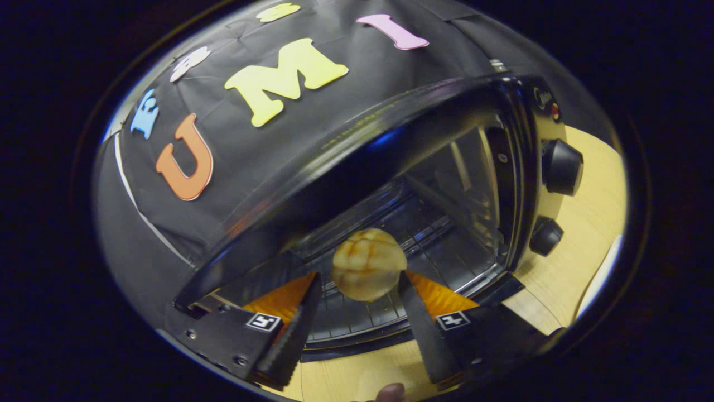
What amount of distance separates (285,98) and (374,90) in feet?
0.920

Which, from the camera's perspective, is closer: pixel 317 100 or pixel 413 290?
pixel 413 290

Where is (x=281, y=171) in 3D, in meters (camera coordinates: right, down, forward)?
(-0.238, -0.119, 0.506)

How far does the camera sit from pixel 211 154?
1.369 ft

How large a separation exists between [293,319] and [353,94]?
0.588 metres

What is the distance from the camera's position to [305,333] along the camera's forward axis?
76mm

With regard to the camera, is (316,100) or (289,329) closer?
(289,329)

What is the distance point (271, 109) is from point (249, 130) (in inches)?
4.14

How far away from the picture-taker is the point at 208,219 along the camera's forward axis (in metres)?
0.458

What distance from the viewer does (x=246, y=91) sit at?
0.389m

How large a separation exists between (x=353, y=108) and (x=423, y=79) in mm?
290

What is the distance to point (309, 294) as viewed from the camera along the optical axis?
10.5 cm

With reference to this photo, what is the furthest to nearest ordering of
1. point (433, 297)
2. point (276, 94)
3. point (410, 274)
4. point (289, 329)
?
1. point (276, 94)
2. point (410, 274)
3. point (433, 297)
4. point (289, 329)

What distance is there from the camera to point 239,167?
46.7 centimetres

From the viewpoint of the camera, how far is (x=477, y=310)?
2.46 inches

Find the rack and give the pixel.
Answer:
(357, 315)

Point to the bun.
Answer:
(369, 264)

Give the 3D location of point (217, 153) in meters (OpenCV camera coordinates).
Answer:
(-0.463, -0.191, 0.426)

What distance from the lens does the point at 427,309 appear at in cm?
7.7
